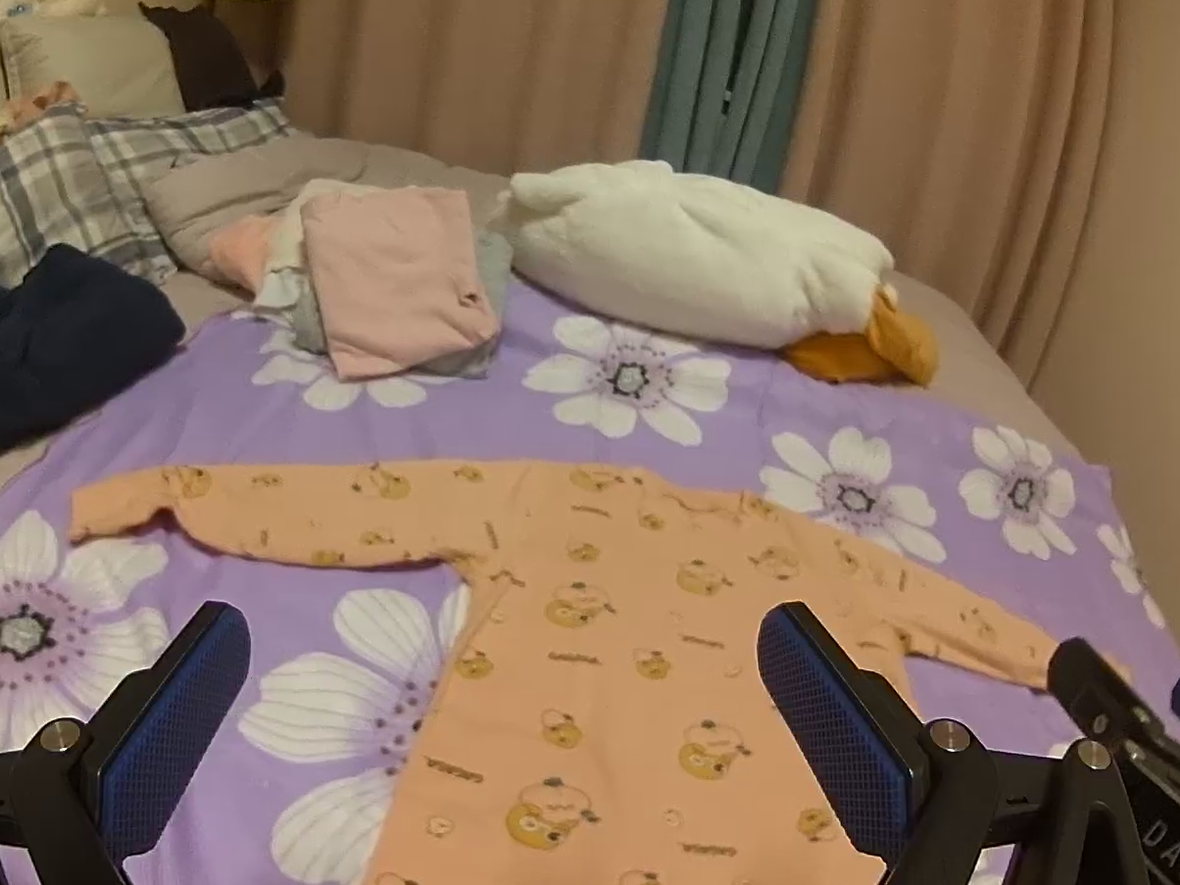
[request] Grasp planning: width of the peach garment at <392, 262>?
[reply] approx. 188 mm
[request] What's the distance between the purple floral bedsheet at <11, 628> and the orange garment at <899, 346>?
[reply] approx. 929 mm
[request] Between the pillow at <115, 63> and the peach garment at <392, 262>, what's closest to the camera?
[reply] the peach garment
